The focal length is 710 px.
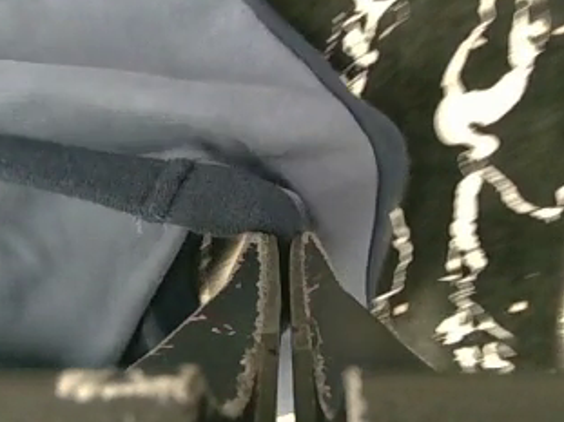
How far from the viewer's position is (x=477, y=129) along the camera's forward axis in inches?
7.50

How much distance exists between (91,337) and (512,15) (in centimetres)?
15.0

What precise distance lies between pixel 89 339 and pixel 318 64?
0.343 ft

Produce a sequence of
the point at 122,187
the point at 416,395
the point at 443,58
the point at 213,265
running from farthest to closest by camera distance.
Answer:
the point at 213,265
the point at 443,58
the point at 122,187
the point at 416,395

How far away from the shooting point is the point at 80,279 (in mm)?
210

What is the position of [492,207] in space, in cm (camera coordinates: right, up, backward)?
(5.7, 0.1, -19.1)

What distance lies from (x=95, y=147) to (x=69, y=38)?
4.2cm

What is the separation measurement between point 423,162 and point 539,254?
0.129 feet

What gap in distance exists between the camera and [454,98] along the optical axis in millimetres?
192

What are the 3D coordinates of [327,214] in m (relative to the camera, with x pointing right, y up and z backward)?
(0.011, -0.001, -0.175)

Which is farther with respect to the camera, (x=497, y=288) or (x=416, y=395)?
(x=497, y=288)

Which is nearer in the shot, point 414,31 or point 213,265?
point 414,31

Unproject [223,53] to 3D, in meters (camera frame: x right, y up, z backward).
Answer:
(-0.016, 0.044, -0.195)

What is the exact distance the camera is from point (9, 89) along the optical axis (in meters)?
0.188

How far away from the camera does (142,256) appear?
0.677 feet

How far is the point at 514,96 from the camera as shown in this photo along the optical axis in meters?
0.187

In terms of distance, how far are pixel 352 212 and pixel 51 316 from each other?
9.8 centimetres

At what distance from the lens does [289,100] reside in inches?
7.03

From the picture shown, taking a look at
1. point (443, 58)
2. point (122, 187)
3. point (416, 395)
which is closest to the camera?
point (416, 395)

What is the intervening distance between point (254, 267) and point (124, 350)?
0.110 metres

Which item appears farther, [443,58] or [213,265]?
[213,265]

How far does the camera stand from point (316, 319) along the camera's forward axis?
0.097 metres

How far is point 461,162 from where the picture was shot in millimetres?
192
